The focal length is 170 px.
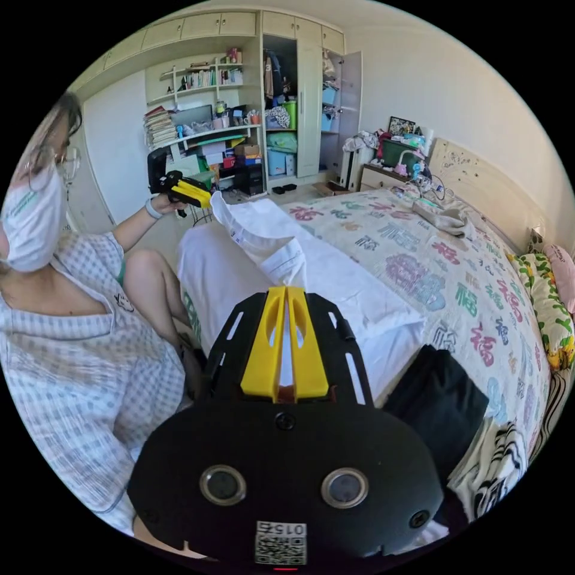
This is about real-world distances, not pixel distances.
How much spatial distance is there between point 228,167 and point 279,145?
0.688m

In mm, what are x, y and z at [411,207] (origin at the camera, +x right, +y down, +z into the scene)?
(660, -428, 672)

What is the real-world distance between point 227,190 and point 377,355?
8.368 feet

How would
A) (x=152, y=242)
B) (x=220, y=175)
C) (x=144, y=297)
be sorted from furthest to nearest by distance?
1. (x=220, y=175)
2. (x=152, y=242)
3. (x=144, y=297)

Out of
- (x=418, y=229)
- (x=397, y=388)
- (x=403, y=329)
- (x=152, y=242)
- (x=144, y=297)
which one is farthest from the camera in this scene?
(x=152, y=242)

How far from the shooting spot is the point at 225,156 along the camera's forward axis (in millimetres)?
1612

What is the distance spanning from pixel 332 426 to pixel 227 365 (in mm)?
48

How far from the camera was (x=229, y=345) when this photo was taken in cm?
7.4

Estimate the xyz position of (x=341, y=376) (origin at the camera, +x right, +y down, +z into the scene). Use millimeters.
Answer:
(23, 35, 61)

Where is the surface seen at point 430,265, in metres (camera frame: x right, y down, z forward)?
(0.422, -0.071, 0.380)

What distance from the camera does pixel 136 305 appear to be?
37.8 centimetres

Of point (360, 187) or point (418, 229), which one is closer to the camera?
point (418, 229)

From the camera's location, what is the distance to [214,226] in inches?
18.33

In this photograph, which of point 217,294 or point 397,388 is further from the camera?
point 217,294

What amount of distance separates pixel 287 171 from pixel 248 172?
0.626m

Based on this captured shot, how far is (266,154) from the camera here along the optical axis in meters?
1.565

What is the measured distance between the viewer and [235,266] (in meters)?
0.354

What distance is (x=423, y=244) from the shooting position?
45.0 centimetres

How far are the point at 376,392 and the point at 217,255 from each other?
1.393 feet

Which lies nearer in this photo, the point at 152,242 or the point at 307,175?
the point at 152,242

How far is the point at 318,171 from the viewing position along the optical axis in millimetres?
2141

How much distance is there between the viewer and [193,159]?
1.248 m

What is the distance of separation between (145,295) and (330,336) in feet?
1.806
